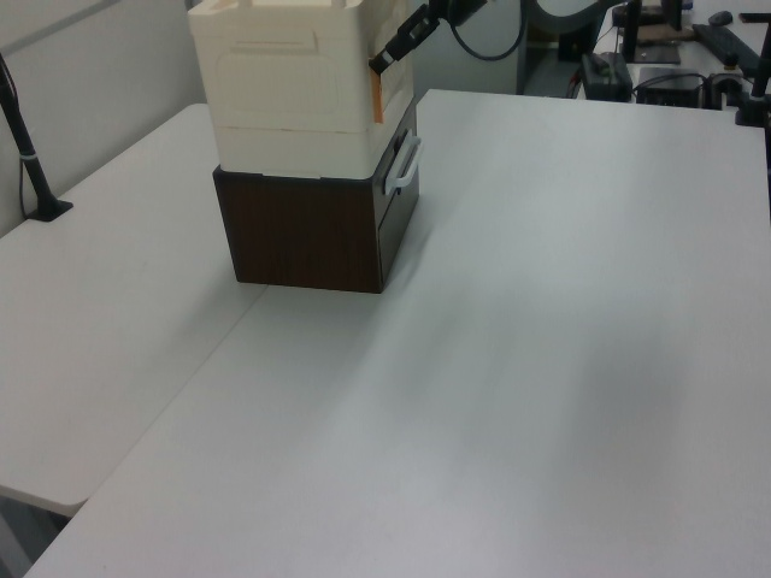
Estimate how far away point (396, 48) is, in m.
0.991
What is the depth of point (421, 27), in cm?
95.6
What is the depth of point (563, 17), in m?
0.812
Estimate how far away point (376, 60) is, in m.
1.022
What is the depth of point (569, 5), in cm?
80.1
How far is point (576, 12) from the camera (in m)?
0.806
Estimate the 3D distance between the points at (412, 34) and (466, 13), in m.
0.076
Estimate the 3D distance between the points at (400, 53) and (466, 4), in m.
0.107
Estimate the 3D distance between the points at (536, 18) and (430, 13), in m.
0.169
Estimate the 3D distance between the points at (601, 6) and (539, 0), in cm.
6.8
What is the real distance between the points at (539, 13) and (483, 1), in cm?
16.4
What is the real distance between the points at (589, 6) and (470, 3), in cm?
18.5
